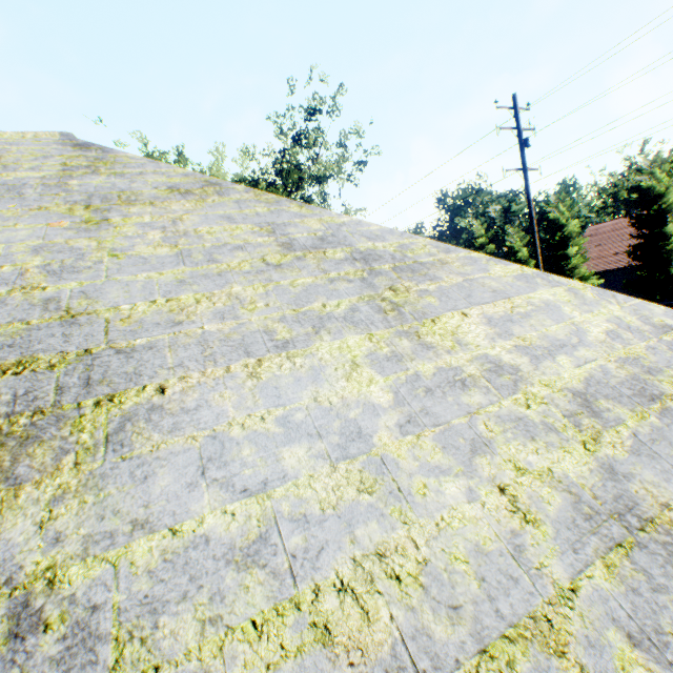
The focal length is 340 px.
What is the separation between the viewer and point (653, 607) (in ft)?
3.67

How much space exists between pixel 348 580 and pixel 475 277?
2361 millimetres

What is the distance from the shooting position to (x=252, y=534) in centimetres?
117

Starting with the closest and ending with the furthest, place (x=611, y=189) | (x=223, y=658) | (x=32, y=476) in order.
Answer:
(x=223, y=658) → (x=32, y=476) → (x=611, y=189)

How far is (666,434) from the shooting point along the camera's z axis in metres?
1.68

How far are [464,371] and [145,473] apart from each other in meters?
1.60

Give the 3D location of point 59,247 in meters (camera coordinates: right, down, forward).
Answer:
(-2.04, -0.65, 2.47)

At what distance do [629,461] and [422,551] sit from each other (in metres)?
1.12

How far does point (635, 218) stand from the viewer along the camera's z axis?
24.0 metres

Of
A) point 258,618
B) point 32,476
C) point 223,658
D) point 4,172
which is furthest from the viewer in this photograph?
point 4,172

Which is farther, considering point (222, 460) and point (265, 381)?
point (265, 381)

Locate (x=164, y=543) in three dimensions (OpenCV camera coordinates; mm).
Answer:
(-574, 690, 1124)

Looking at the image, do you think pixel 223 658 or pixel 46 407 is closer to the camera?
pixel 223 658

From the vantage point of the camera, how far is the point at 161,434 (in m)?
1.42

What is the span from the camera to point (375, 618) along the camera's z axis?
1.03m

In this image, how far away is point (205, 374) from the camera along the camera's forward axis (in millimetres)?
1690

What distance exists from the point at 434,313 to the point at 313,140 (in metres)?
25.5

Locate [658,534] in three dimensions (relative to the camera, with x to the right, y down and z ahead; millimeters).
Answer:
(1248, 767, 1303)

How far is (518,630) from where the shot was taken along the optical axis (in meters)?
1.04

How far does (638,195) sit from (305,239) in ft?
100.0

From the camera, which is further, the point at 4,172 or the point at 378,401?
the point at 4,172

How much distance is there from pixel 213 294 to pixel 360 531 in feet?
5.43

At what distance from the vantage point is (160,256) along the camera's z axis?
2.52 meters
